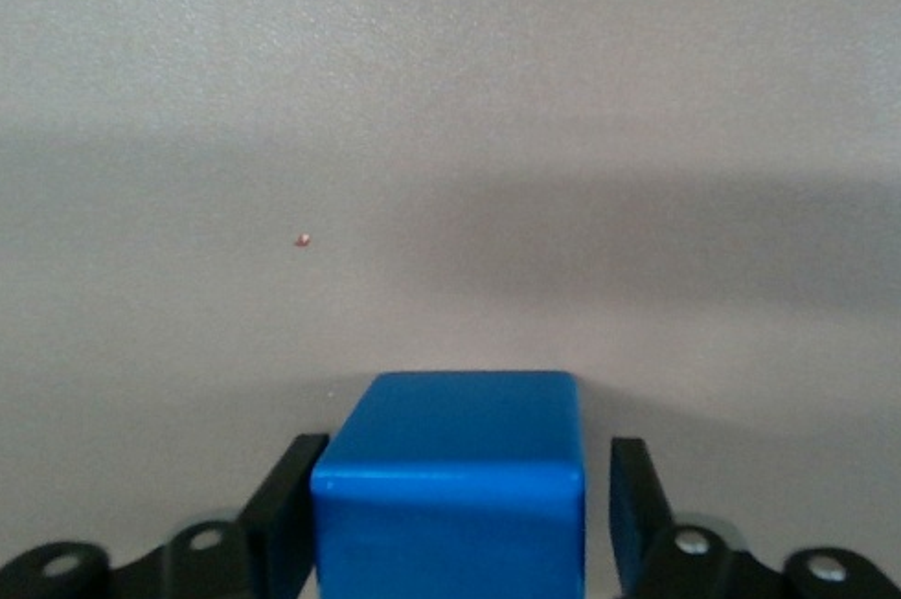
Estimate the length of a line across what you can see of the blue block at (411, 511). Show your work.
Actual size ≈ 4.9 cm
Endpoints: (315, 511), (583, 511)
Size in the image = 583 − 315 = 268 px
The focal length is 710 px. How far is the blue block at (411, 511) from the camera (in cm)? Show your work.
Depth = focal length × actual size ÷ size in the image = 710 × 4.9 ÷ 268 = 13.0 cm
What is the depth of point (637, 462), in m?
0.140
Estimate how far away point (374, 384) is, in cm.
17.2
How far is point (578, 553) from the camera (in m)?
0.133
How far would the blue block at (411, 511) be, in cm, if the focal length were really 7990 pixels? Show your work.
Depth = focal length × actual size ÷ size in the image = 7990 × 4.9 ÷ 268 = 146.1 cm
